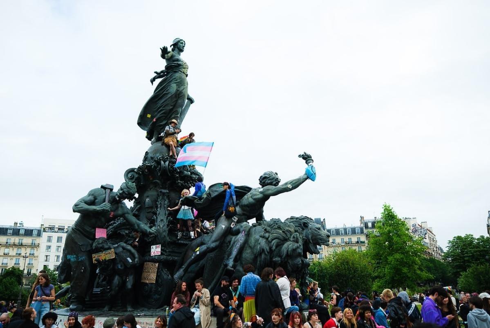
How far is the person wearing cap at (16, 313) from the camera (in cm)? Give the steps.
Edges: (14, 306), (14, 320)
Actual size: about 29.8 cm
Apparent size = 320 - 306 = 14 px
Focal length: about 390 px
Distance = focal length * actual size / apparent size = 390 * 29.8 / 14 = 830.1 cm
